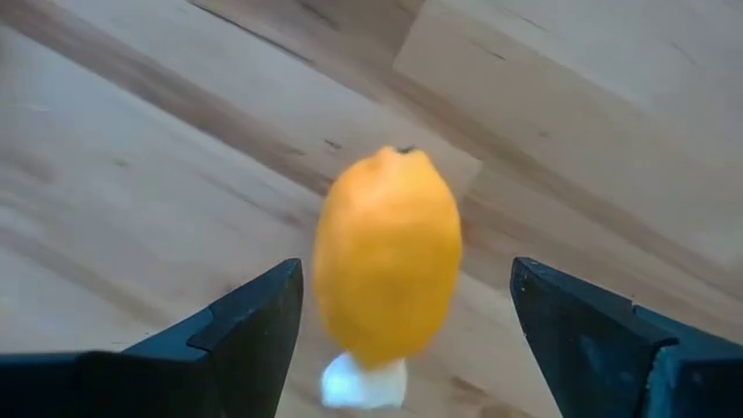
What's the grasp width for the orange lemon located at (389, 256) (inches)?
1.9 in.

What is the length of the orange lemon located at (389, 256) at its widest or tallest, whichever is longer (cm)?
7.0 cm.

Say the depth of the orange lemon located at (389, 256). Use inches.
4.3 in.

